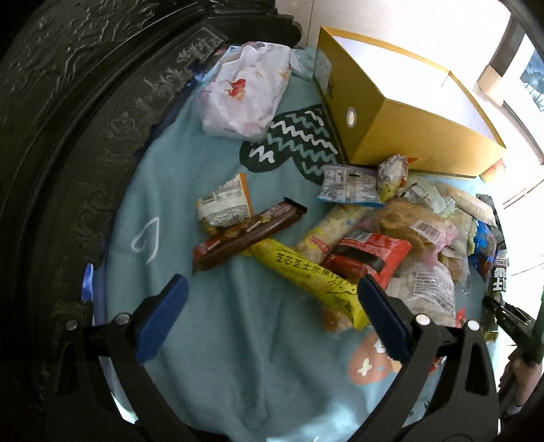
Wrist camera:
Is there a yellow box in view? yes
